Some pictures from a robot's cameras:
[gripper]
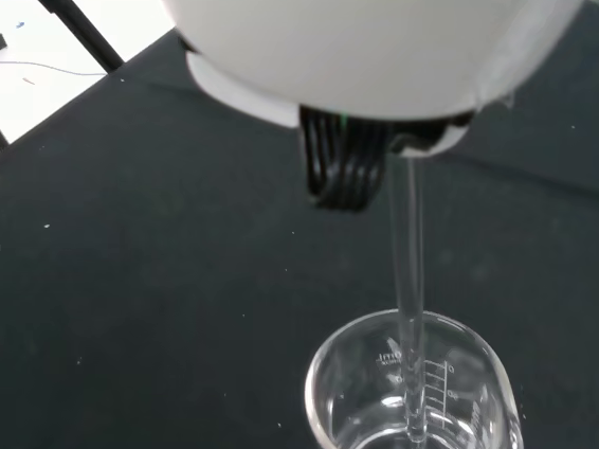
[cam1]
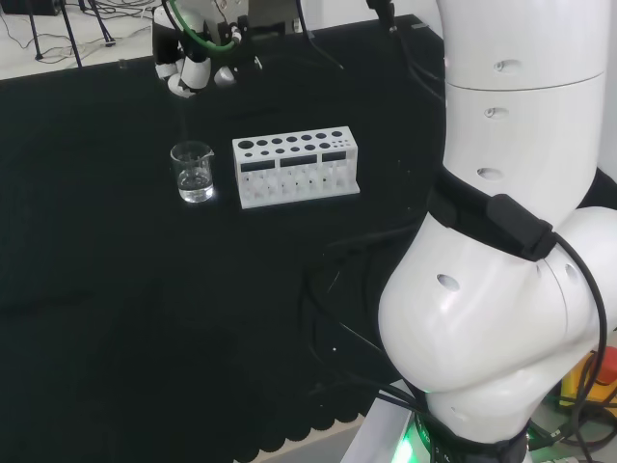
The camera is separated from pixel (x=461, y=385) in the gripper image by 244 millimeters.
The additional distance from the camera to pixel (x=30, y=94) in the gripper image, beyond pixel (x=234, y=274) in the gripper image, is 1666 millimeters.
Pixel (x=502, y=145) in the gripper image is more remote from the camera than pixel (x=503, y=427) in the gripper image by 244 millimeters.
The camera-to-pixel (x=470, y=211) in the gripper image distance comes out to 412 millimeters.
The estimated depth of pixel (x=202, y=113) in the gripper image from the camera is 531 millimeters.
